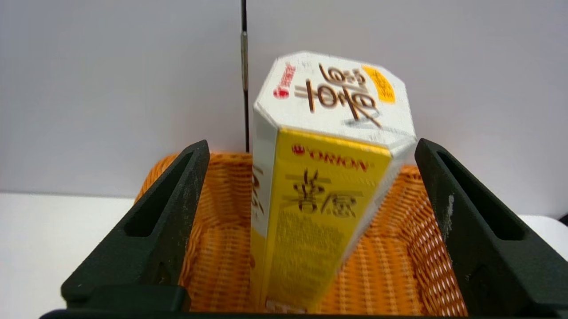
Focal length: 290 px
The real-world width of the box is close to 5.9 cm.
